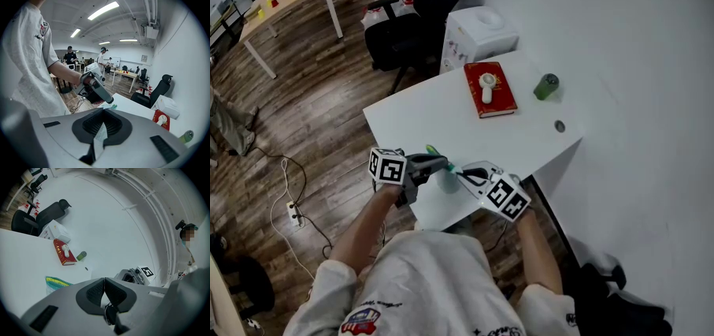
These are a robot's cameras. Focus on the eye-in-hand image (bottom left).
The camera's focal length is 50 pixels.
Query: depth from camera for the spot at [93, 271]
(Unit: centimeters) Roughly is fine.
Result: 86
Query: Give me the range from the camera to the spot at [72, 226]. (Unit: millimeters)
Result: 742
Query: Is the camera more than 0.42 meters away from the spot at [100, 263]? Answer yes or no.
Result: Yes
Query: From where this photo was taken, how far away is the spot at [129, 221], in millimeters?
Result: 951
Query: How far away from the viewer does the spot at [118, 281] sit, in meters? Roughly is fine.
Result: 0.09
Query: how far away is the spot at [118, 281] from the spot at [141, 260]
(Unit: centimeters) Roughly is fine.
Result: 133
